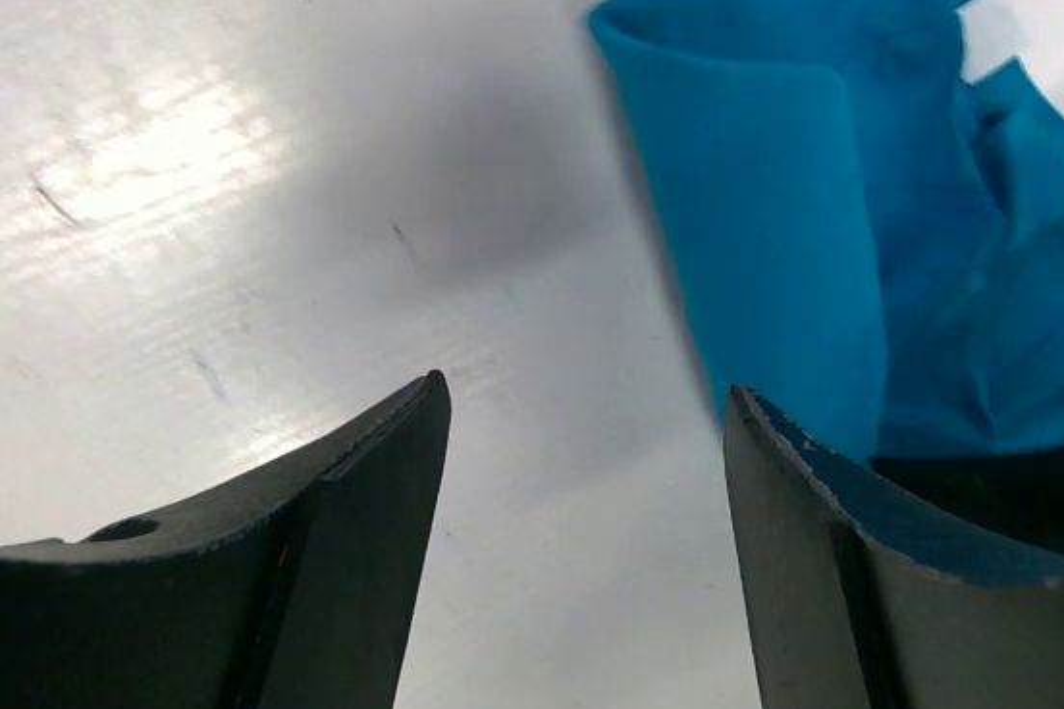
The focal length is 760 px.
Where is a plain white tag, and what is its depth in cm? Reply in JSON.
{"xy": [995, 39], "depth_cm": 27.0}
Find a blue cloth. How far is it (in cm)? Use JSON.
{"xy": [893, 236], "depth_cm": 27.4}
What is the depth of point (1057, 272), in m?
0.29
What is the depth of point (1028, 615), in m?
0.04
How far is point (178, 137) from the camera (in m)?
0.19
